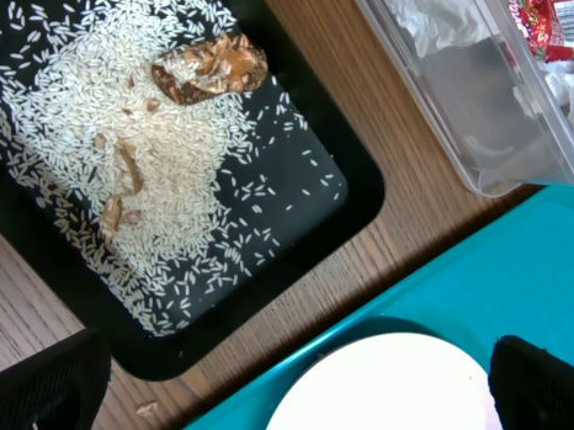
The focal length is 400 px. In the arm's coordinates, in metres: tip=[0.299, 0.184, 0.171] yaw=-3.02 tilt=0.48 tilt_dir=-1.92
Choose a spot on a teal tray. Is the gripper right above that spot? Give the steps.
Teal tray: at (537, 281)
Spot straight below the gripper: (240, 251)
Offset right in the image: about 0.235 m
Offset up in the image: about -0.029 m
Image right, in the arm's axes = (cos(yaw), sin(yaw)) = (cos(-3.02), sin(-3.02)) = (-0.993, -0.121)
Image up, in the arm's axes = (-sin(yaw), cos(yaw)) = (0.121, -0.993)
Move = offset right * image right + offset up * image up = 0.235 * (-0.993, -0.121) + (-0.029) * (0.121, -0.993) = (-0.237, 0.000) m
New position = tip + move = (0.299, 0.184) + (-0.237, 0.000) = (0.062, 0.184) m
Distance to move = sqrt((-0.237)^2 + 0.000^2) = 0.237 m
Lined up (within 0.02 m)? 0.237 >= 0.02, so no
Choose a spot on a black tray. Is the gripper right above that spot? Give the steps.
Black tray: at (157, 357)
Spot straight below the gripper: (240, 251)
Offset right in the image: about -0.052 m
Offset up in the image: about -0.061 m
Image right, in the arm's axes = (cos(yaw), sin(yaw)) = (cos(-3.02), sin(-3.02)) = (-0.993, -0.121)
Image up, in the arm's axes = (-sin(yaw), cos(yaw)) = (0.121, -0.993)
Move = offset right * image right + offset up * image up = -0.052 * (-0.993, -0.121) + (-0.061) * (0.121, -0.993) = (0.044, 0.067) m
New position = tip + move = (0.299, 0.184) + (0.044, 0.067) = (0.343, 0.251) m
Distance to move = sqrt(0.044^2 + 0.067^2) = 0.080 m
Lined up (within 0.02 m)? 0.080 >= 0.02, so no
